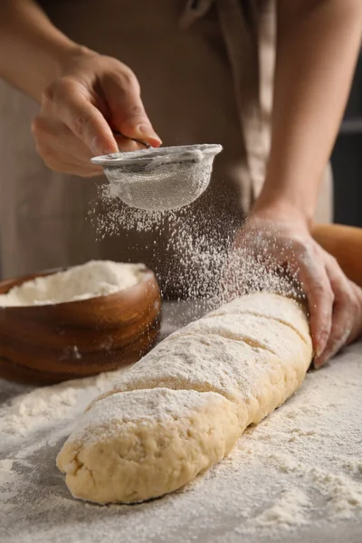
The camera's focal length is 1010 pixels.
Let me check the distance from the fine mesh sieve at 159,175 to the spot at 48,57. Measure in centimeters. Answer in a sentence. Answer: The Euclidean distance from the fine mesh sieve at 159,175 to the spot at 48,57 measures 22.6 centimetres.
Let me check the distance from the flour dusted dough at 187,400 to the sieve mesh rim at 157,153. Measure in centimeters. Answer in a sentence. Answer: The Euclidean distance from the flour dusted dough at 187,400 to the sieve mesh rim at 157,153 measures 15.5 centimetres.
Let me check the distance from the spot at 67,462 to the spot at 321,296. Measure in centimeters. Answer in a sentence. Answer: The Euclidean distance from the spot at 67,462 to the spot at 321,296 measures 26.5 centimetres.
Estimate the distance between the camera and the spot at 67,462. Measure in centimeters. Answer in a sentence. Answer: The spot at 67,462 lies at roughly 58.1 centimetres from the camera.
